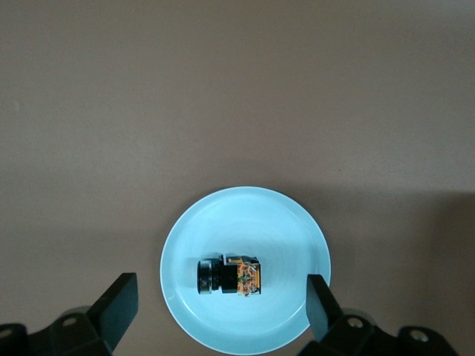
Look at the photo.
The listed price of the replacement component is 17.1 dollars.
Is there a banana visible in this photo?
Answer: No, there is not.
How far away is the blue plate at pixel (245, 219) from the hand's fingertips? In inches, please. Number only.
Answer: 6.3
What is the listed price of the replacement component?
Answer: 17.1 dollars
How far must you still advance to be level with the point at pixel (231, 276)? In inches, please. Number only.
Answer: 5.2
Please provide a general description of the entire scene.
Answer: A round, light blue plate rests on a plain greyish-brown surface, and a small black component with orange or copper-coloured parts lies on it. Two dark gripper fingers extend into view from the lower left and lower right.
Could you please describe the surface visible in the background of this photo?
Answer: It is a plain, smooth, greyish-brown surface.
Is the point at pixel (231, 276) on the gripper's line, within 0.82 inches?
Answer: nope
